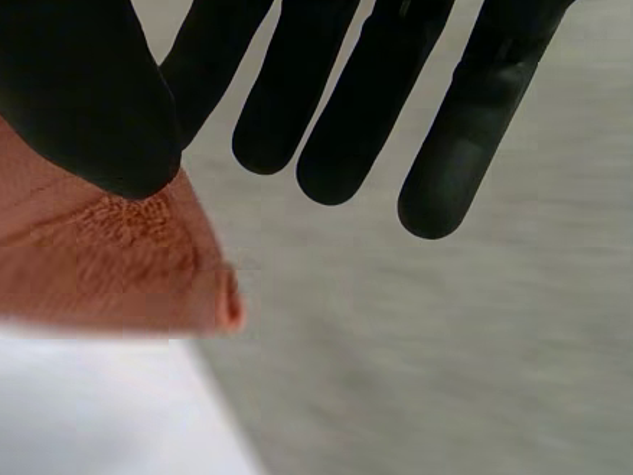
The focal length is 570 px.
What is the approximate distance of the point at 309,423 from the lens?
668 mm

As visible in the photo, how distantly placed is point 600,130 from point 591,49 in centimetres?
7.8

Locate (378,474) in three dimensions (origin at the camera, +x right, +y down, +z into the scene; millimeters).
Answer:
(67, 261, 646)

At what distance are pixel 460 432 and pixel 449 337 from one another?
0.10 m

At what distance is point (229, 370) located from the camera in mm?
675

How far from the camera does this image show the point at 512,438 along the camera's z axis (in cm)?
60.4

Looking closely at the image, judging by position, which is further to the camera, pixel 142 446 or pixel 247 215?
pixel 247 215

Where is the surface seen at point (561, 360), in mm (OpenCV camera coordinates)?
(239, 120, 588)

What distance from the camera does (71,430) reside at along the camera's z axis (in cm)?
41.7

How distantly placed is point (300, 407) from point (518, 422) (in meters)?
0.23

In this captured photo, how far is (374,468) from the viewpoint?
647 mm

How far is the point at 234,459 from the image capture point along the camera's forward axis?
582mm

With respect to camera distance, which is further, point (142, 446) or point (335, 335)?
point (335, 335)

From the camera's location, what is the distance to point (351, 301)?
2.125 feet

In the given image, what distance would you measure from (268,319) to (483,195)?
0.912 feet

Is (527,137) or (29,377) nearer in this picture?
(29,377)

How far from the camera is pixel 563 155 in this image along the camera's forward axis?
579mm

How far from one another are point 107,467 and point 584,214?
0.49 meters

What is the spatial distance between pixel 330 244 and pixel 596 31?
337 mm

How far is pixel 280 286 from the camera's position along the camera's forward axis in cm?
67.2

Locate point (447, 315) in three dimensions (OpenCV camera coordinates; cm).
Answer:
(13.6, 8.1, 61.8)
